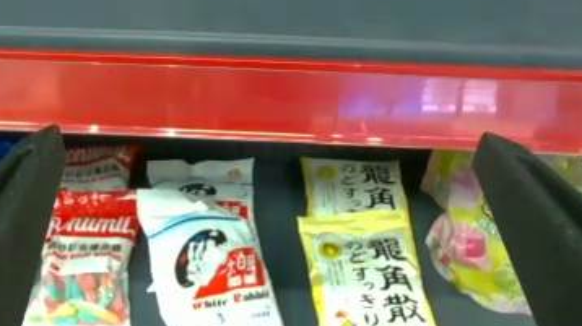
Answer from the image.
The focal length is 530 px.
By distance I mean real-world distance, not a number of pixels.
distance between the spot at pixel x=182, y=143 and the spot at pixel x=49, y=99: 17 inches.
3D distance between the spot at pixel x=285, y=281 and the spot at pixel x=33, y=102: 15 inches.
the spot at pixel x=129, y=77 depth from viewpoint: 9 inches.
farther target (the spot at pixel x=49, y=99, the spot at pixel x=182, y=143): The spot at pixel x=182, y=143.
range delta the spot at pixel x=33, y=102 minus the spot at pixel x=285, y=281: -13 inches.
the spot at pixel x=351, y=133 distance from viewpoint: 10 inches.
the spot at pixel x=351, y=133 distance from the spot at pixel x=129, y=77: 4 inches.
